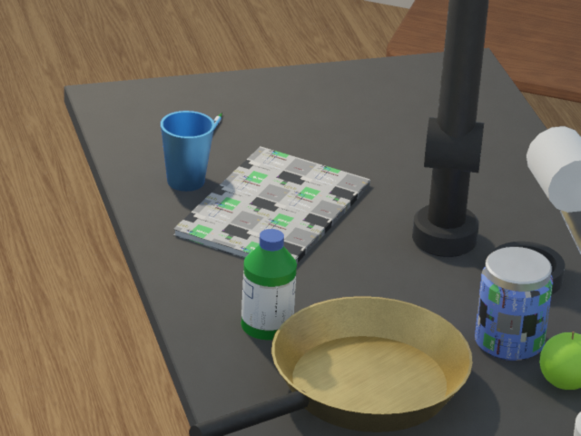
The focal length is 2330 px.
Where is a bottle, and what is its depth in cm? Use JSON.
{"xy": [268, 286], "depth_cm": 283.0}
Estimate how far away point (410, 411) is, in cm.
269.1
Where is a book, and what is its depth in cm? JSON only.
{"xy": [272, 203], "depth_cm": 312.1}
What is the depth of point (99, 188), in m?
3.19
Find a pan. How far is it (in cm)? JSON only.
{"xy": [360, 367], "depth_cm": 282.7}
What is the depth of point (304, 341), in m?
2.85
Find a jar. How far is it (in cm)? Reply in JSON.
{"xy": [514, 303], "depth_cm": 281.0}
